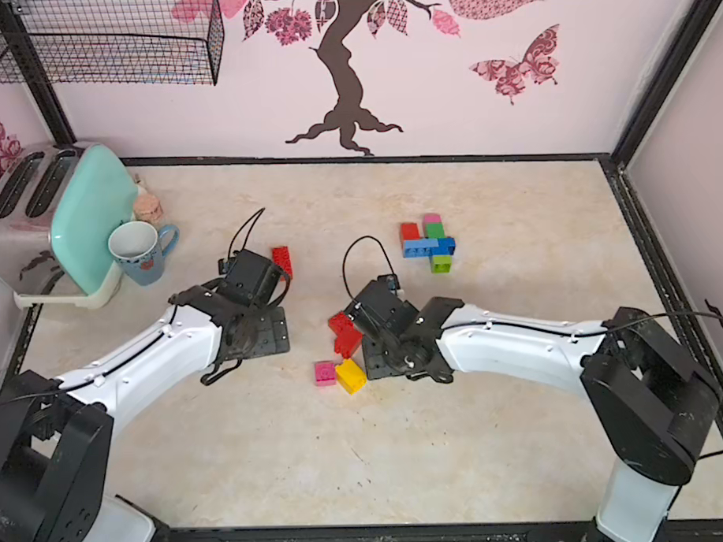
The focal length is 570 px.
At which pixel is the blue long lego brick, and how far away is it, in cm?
(429, 246), 105.8 cm
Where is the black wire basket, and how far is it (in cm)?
(161, 21), 95.8 cm
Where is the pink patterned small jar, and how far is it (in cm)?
(147, 208), 101.0 cm
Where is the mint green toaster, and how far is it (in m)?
(44, 221), 0.913 m
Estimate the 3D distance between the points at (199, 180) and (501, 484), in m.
0.805
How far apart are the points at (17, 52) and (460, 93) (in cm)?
83.2
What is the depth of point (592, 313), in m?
0.996
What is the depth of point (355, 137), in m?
1.242
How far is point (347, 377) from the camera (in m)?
0.905
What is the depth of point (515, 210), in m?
1.155
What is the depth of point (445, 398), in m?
0.908
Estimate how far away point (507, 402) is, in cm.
89.4
